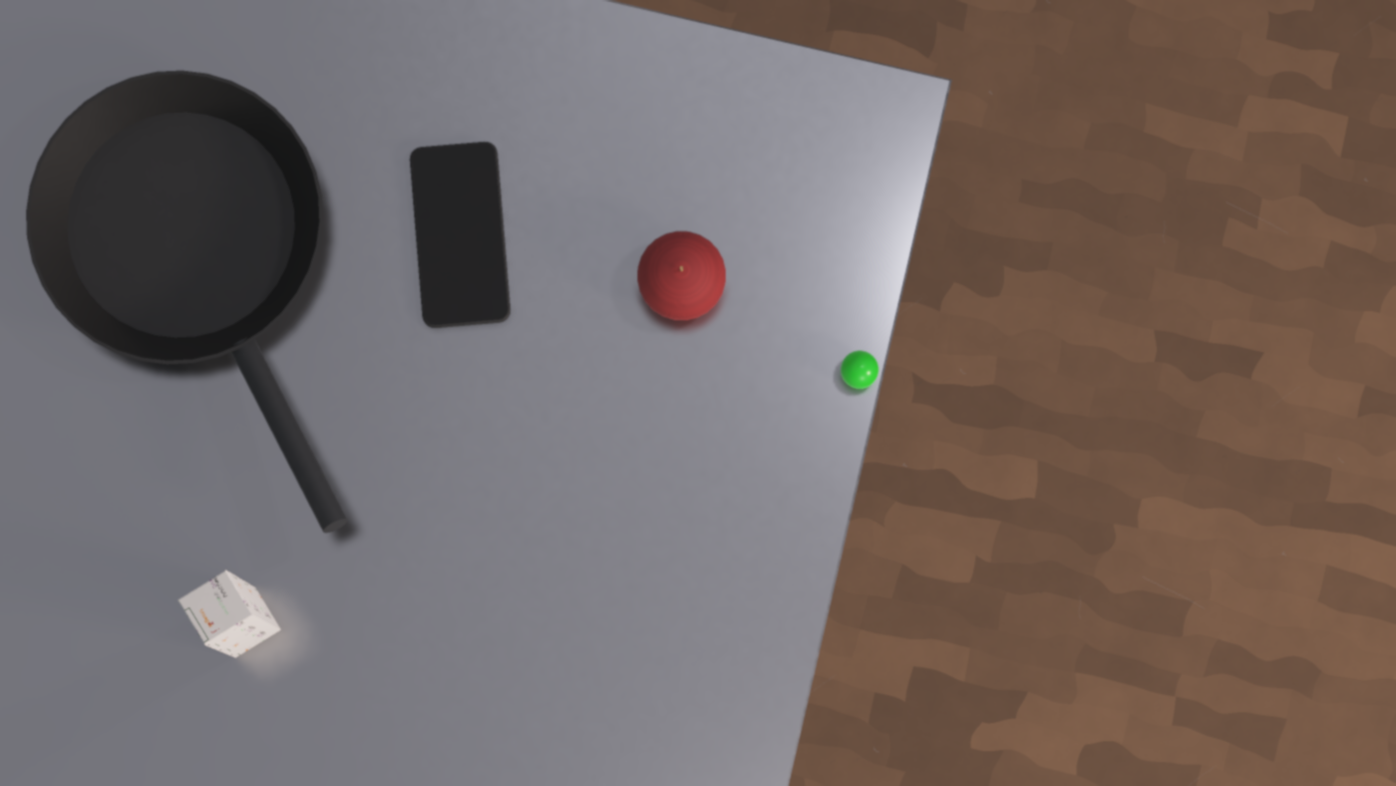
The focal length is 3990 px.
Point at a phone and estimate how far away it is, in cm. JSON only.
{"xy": [460, 234], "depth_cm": 325.3}
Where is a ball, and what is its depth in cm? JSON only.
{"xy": [860, 369], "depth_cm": 321.9}
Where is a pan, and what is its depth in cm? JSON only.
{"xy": [182, 233], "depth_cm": 325.7}
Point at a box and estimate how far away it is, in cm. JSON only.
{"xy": [228, 614], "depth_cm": 301.8}
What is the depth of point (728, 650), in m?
3.224
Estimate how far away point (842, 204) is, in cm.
326.6
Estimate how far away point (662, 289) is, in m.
3.196
